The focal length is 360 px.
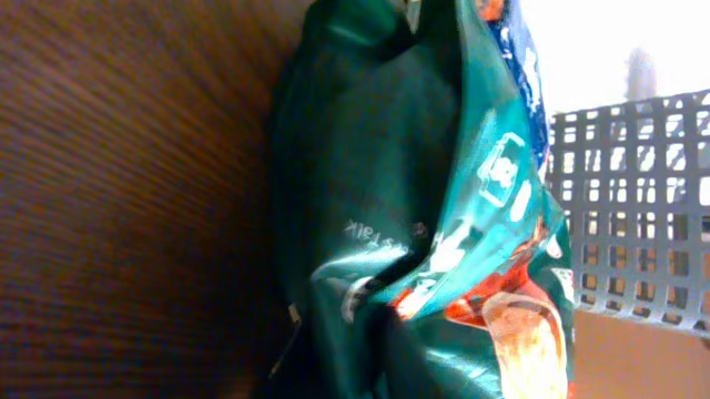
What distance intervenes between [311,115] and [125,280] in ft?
0.18

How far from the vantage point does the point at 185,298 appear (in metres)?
0.08

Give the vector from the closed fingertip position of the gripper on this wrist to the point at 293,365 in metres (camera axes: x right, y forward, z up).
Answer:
(-0.010, -0.030, 0.004)

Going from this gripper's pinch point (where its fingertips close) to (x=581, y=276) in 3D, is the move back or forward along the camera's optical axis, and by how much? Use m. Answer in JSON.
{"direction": "forward", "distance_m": 0.282}

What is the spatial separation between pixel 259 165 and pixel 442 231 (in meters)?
0.05

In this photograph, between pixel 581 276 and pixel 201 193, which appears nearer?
pixel 201 193

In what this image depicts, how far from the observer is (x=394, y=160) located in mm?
86

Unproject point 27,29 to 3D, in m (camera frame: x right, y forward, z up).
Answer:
(-0.052, 0.057, 0.027)

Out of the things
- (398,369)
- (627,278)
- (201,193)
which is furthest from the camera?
(627,278)

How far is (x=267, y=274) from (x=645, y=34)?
630 mm

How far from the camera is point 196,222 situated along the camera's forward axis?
0.09 m

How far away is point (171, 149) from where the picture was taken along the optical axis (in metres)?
0.08

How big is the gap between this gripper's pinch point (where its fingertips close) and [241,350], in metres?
0.03

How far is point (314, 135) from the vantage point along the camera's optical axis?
0.301 feet

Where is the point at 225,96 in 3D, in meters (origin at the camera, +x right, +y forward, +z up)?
(-0.033, 0.090, 0.026)

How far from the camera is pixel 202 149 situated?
3.35 inches

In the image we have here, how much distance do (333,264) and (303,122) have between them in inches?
1.55

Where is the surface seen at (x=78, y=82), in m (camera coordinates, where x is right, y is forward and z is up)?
(-0.049, 0.063, 0.021)

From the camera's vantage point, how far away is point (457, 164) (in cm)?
8.5

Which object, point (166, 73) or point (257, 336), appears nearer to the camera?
point (166, 73)

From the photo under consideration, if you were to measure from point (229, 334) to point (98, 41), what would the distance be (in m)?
0.07

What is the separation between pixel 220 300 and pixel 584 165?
0.42 meters

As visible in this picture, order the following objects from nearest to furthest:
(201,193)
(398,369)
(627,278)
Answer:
(398,369)
(201,193)
(627,278)

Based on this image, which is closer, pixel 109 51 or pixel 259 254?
pixel 109 51

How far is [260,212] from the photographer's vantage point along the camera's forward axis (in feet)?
0.33

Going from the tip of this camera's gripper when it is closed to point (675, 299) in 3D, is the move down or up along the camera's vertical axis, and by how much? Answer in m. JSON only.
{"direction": "down", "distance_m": 0.059}

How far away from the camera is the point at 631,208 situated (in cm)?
36.1
